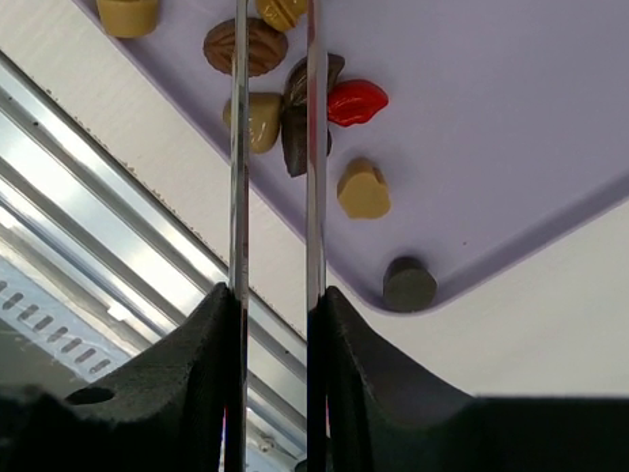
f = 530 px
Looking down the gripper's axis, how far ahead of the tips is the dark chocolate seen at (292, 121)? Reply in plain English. Along the gripper's pointing direction, the dark chocolate seen at (292, 121) lies ahead of the fingertips by 10.6 cm.
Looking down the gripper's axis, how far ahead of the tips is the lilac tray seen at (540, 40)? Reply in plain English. Along the gripper's pointing direction, the lilac tray seen at (540, 40) lies ahead of the fingertips by 13.0 cm.
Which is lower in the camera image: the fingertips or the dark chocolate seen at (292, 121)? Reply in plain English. The fingertips are lower in the camera image.
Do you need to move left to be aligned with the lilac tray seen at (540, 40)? Nope.
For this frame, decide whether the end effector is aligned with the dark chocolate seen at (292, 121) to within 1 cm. Nope.
